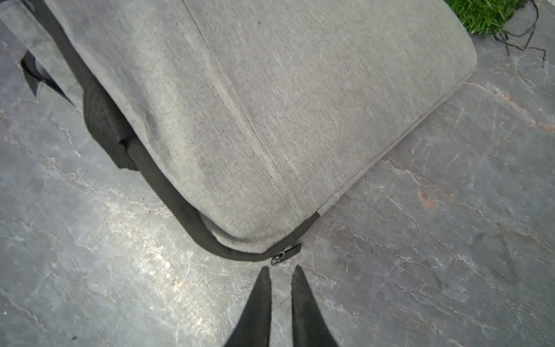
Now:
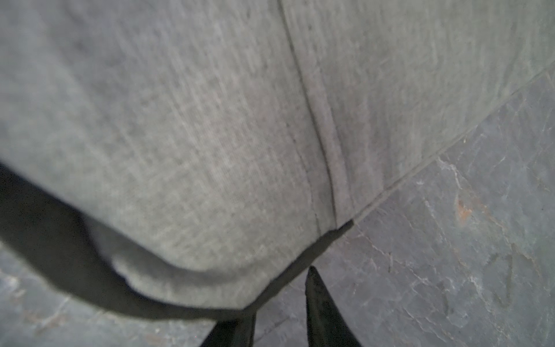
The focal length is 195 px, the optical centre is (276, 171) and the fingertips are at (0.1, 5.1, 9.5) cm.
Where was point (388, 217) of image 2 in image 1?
[361, 213]
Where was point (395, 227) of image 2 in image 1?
[369, 220]
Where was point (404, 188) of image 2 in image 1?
[369, 192]
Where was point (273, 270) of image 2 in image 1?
[275, 238]
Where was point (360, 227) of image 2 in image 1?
[340, 222]
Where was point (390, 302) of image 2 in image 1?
[380, 277]
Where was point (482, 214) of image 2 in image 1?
[450, 202]
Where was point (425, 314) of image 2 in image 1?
[417, 288]
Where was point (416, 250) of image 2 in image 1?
[392, 235]
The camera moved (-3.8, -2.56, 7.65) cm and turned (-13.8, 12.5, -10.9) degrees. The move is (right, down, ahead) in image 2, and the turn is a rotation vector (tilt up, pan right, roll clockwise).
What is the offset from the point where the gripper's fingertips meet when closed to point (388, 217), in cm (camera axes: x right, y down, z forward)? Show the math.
Match in image 1: (361, 213)
Lens distortion: small
With the camera's turn undone = (361, 213) rotated by (13.8, -12.5, 10.9) degrees = (308, 174)
Disparity in x = 308 − 388 = -80 px
Pixels from centre = 308 − 276 = 32 px
Depth = (focal length × move right − pixels from centre × move ahead) / disparity = (195 × (-3.8) − 32 × 7.65) / (-80) = (-741 − 244.8) / (-80) = -985.8 / (-80) = 12.3 cm
Right of the camera ≈ 7.1 cm
Down from the camera ≈ 2.7 cm
Offset = (right, down, depth) − fingertips = (7.1, 2.7, 12.3) − (0.1, 5.1, 9.5) = (7.0, -2.4, 2.8) cm
Between the fingers? no
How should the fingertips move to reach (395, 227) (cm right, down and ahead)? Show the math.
Match in image 1: (369, 220)
Lens distortion: small
With the camera's turn undone = (369, 220) rotated by (13.8, -12.5, 10.9) degrees = (313, 182)
Disparity in x = 313 − 395 = -82 px
Pixels from centre = 313 − 276 = 37 px
Depth = (focal length × move right − pixels from centre × move ahead) / disparity = (195 × (-3.8) − 37 × 7.65) / (-82) = (-741 − 283.05) / (-82) = -1024.05 / (-82) = 12.5 cm
Right of the camera ≈ 7.7 cm
Down from the camera ≈ 3.3 cm
Offset = (right, down, depth) − fingertips = (7.7, 3.3, 12.5) − (0.1, 5.1, 9.5) = (7.6, -1.8, 3.0) cm
Between the fingers? no
